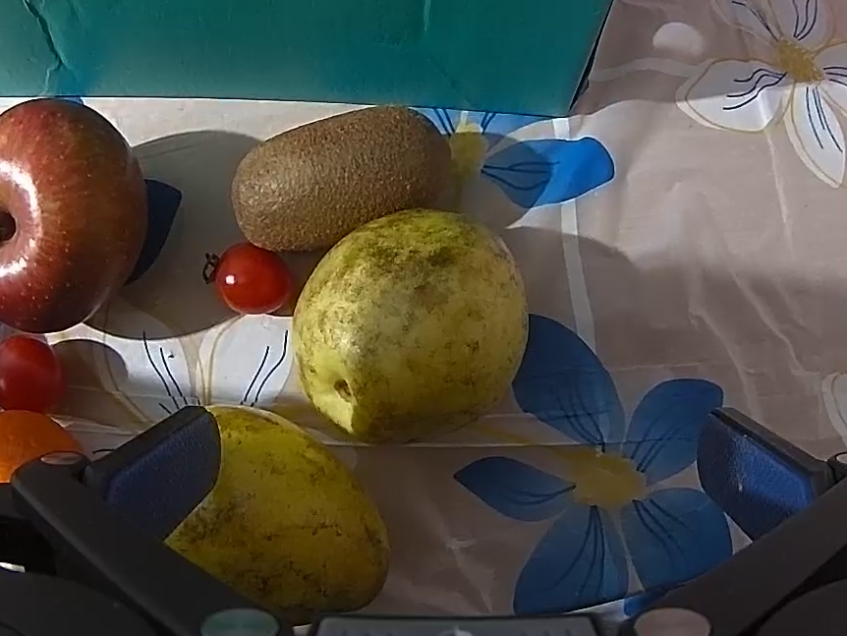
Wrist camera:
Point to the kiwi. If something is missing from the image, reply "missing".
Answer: <336, 175>
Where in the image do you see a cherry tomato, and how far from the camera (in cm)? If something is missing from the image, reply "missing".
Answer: <252, 277>, 21.1 centimeters
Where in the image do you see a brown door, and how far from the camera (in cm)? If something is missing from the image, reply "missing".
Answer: missing
